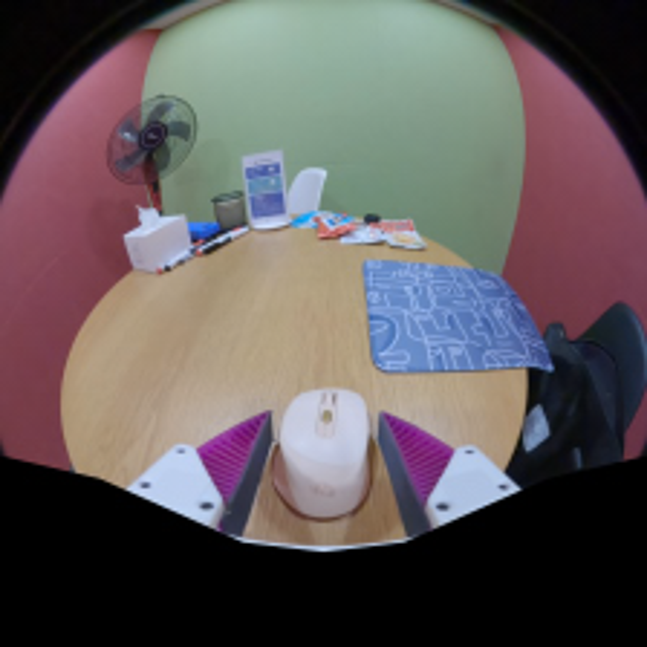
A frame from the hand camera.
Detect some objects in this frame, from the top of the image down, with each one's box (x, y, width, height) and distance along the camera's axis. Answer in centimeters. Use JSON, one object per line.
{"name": "white sign stand", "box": [243, 150, 49, 81], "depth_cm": 52.3}
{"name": "white chair", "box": [289, 168, 37, 49], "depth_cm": 98.3}
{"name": "dark cylindrical container", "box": [211, 191, 35, 40], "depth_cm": 56.6}
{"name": "snack packet", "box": [315, 211, 40, 29], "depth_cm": 53.5}
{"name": "snack packet", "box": [292, 211, 32, 17], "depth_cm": 63.0}
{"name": "white tissue box", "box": [124, 217, 67, 55], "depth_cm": 41.9}
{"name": "snack packet", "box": [370, 220, 46, 14], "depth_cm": 56.9}
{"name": "blue plastic object", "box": [188, 222, 32, 21], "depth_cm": 53.7}
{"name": "snack packet", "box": [341, 225, 43, 21], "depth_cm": 53.2}
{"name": "snack packet", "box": [384, 231, 43, 17], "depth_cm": 52.4}
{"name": "blue mouse pad", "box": [364, 260, 188, 113], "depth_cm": 31.8}

